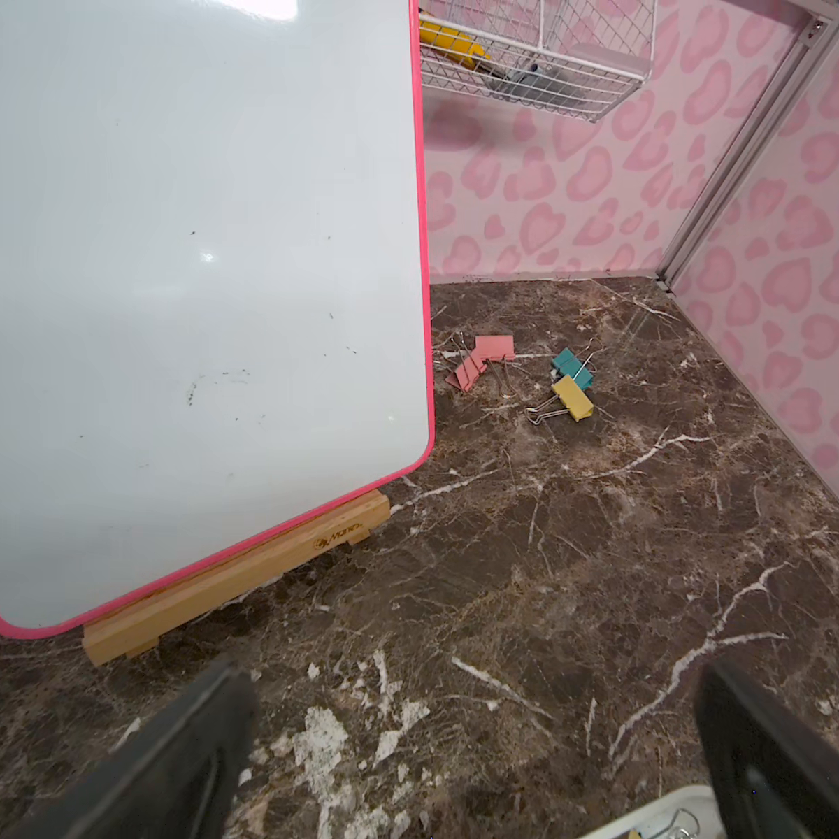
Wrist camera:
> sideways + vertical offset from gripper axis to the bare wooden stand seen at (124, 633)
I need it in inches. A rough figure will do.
Left: 8 inches / down: 5 inches.
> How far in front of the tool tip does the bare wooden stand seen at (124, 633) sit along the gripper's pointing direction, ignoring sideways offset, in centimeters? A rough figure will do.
~12 centimeters.
